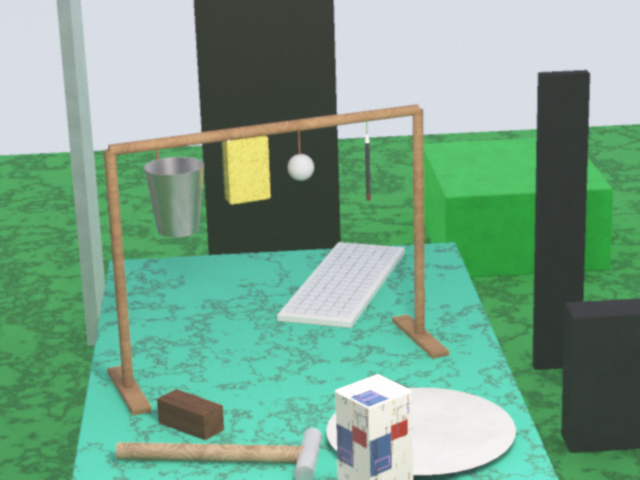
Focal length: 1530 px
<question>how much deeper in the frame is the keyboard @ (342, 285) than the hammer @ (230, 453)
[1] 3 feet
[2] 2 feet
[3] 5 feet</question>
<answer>[2]</answer>
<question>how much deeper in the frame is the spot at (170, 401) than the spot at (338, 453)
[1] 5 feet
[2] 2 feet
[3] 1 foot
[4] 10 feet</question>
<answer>[3]</answer>
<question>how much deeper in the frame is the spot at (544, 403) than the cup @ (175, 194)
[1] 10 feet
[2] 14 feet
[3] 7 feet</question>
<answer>[3]</answer>
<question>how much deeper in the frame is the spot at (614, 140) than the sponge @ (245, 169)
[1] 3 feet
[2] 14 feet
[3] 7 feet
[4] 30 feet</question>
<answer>[2]</answer>
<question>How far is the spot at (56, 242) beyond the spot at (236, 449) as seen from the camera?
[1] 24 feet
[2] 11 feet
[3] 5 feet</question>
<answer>[2]</answer>
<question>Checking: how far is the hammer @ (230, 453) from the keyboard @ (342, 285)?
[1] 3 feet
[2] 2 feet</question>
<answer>[2]</answer>
